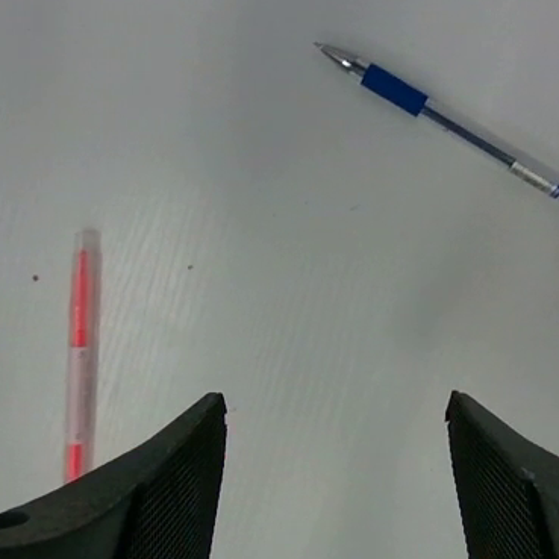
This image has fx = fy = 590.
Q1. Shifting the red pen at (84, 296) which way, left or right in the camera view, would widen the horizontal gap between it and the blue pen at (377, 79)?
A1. Left.

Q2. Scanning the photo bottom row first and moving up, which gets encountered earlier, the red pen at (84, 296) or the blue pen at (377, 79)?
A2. The red pen.

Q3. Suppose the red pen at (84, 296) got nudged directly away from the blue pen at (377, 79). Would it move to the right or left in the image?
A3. Left.

